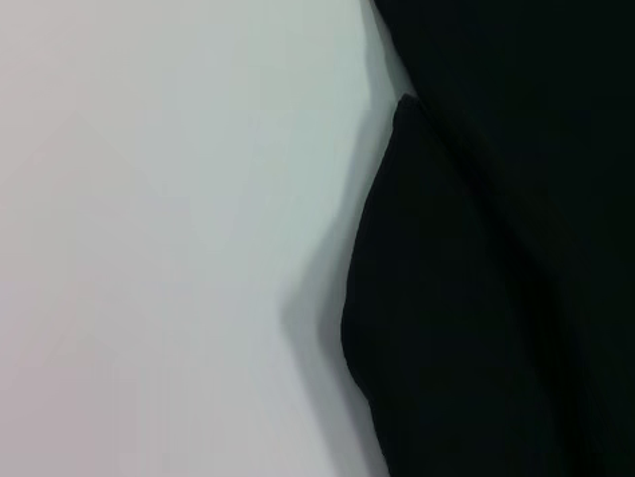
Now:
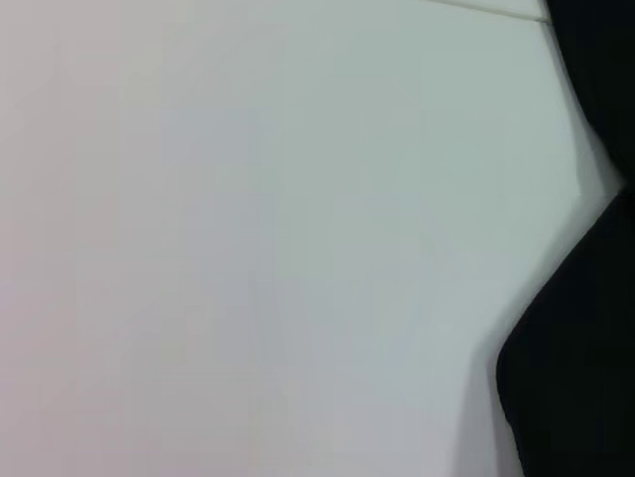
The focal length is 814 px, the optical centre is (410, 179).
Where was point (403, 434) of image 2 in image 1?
[142, 334]
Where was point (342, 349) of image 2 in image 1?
[71, 244]
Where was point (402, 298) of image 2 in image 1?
[151, 188]
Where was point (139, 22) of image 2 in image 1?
out of view
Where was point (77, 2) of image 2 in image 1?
out of view
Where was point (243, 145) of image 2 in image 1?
out of view
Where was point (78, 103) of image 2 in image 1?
out of view
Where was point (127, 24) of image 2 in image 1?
out of view
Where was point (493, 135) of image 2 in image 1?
[272, 17]
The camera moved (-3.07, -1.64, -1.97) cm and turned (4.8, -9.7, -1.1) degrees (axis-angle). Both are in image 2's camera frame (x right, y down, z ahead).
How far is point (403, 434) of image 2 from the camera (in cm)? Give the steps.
In image 1: (142, 334)
Lens distortion: small
Without the rotation = (142, 334) rotated by (-4.8, 9.7, 1.1) degrees = (281, 395)
Parallax in x = 281 − 403 = -122 px
Pixels from centre = 281 − 410 = -129 px
Depth = (focal length × move right − pixels from centre × move ahead) / parallax = (814 × (-3.07) − (-129) × (-1.97)) / (-122) = (-2498.98 − 254.13) / (-122) = -2753.11 / (-122) = 22.6 cm
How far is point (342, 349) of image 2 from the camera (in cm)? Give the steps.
In image 1: (71, 244)
Lens distortion: small
Without the rotation = (71, 244) rotated by (-4.8, 9.7, 1.1) degrees = (219, 303)
Parallax in x = 219 − 342 = -123 px
Pixels from centre = 219 − 410 = -191 px
Depth = (focal length × move right − pixels from centre × move ahead) / parallax = (814 × (-3.07) − (-191) × (-1.97)) / (-123) = (-2498.98 − 376.27) / (-123) = -2875.25 / (-123) = 23.4 cm
